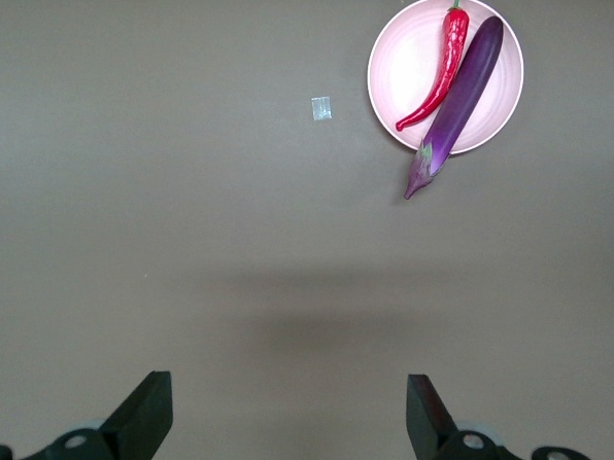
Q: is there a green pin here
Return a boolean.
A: false
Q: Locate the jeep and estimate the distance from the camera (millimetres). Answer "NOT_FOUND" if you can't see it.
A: NOT_FOUND
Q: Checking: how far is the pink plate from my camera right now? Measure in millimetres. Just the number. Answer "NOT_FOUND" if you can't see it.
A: 524
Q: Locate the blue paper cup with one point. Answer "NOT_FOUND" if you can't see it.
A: NOT_FOUND
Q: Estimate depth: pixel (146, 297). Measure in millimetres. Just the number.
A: 594
